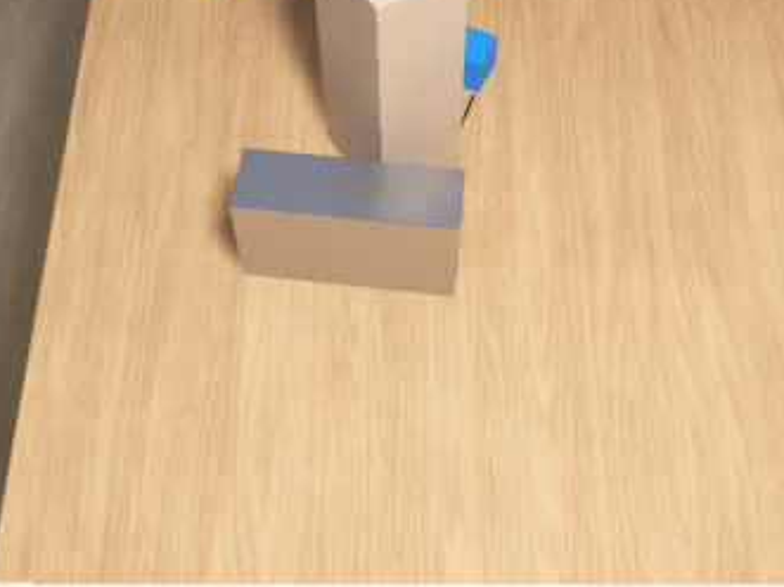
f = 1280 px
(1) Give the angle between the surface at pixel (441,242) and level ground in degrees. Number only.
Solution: 90
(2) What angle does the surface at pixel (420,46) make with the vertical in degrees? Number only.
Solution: 0
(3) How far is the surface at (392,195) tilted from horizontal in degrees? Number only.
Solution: 0
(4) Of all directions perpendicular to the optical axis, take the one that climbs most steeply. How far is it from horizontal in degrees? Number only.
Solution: 31
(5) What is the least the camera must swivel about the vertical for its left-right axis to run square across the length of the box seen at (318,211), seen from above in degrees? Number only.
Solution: 81
